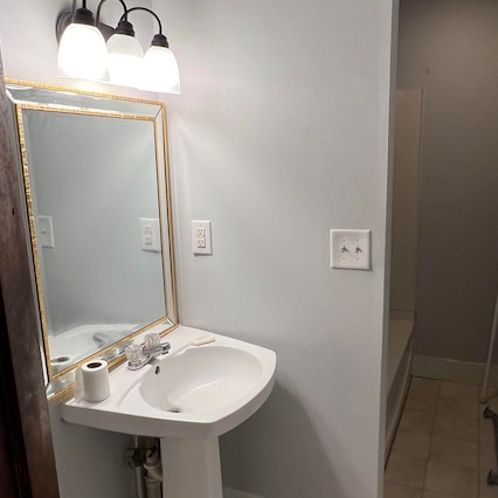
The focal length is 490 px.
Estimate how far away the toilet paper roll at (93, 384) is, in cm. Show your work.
Endpoints: (94, 360), (98, 403)
Actual size ≈ 12.1 cm
Size in the image = √((98 - 94)² + (403 - 360)²) = 43 px
Depth = focal length · actual size / size in the image = 490 · 12.1 / 43 = 137.9 cm
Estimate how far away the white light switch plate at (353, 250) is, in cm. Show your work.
Endpoints: (350, 229), (350, 270)
Actual size ≈ 13.3 cm
Size in the image = 270 - 229 = 41 px
Depth = focal length · actual size / size in the image = 490 · 13.3 / 41 = 159.0 cm
